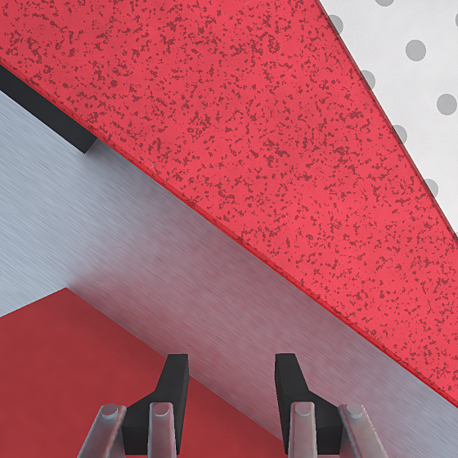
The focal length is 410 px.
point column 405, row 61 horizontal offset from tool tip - Right 0.097 m
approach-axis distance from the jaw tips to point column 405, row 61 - 0.127 m
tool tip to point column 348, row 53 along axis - 0.127 m
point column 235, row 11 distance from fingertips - 0.182 m
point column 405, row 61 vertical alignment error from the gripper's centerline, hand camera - Up 0.102 m
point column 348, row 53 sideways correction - Right 0.065 m
